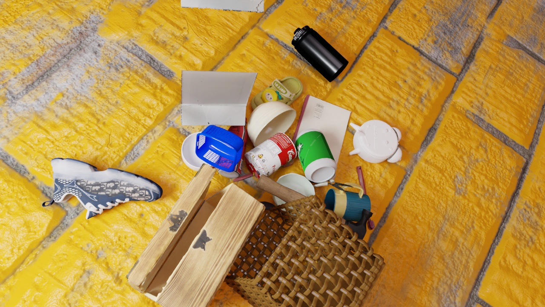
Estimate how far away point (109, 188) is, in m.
0.899
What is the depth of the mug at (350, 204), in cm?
106.2
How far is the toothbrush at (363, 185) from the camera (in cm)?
113.0
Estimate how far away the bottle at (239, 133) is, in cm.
108.0
